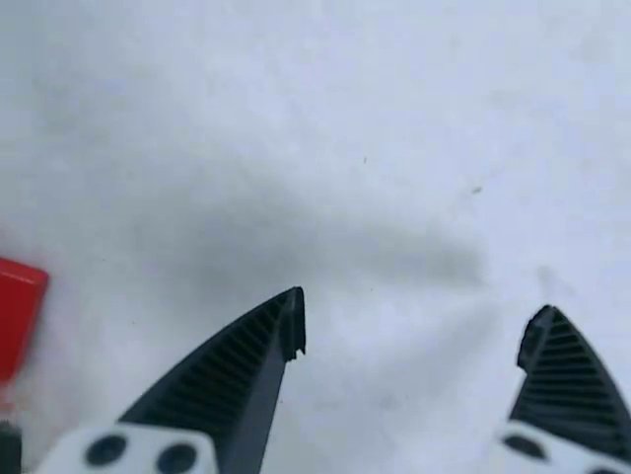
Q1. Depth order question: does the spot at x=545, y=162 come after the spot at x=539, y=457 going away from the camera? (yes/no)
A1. yes

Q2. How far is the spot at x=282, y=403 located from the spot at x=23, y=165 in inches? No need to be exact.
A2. around 4 in

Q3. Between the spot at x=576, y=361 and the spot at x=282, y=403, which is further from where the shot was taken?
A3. the spot at x=282, y=403

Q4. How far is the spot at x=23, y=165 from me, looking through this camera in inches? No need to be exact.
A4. around 5 in

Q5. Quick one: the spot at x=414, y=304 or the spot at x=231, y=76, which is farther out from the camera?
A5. the spot at x=414, y=304

